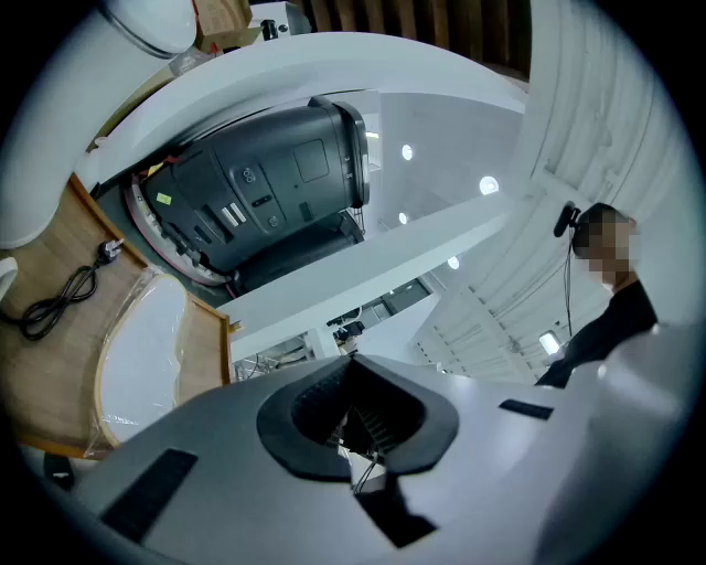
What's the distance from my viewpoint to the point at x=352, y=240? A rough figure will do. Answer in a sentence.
The estimated depth of the point at x=352, y=240 from the camera is 108 cm.
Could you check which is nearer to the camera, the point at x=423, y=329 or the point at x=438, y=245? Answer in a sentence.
The point at x=423, y=329 and the point at x=438, y=245 differ in depth, and the closer of them is the point at x=438, y=245.
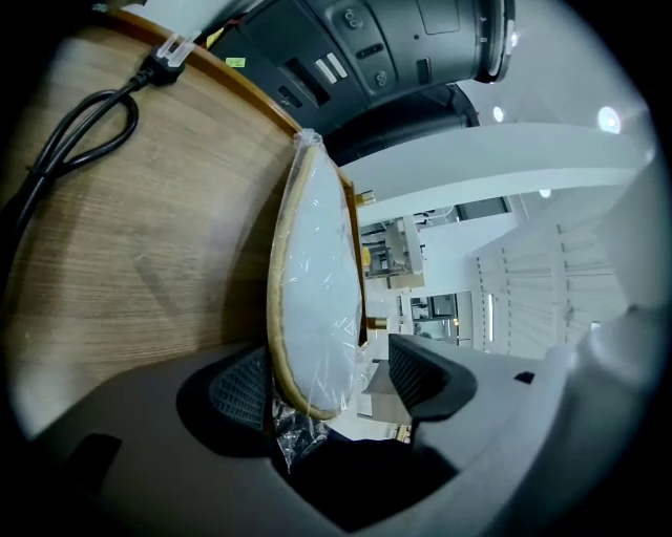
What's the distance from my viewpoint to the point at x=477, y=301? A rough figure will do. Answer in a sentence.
The estimated depth of the point at x=477, y=301 from the camera is 301 cm.
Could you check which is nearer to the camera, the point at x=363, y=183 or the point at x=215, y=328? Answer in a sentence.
The point at x=363, y=183 and the point at x=215, y=328 differ in depth, and the closer of them is the point at x=215, y=328.
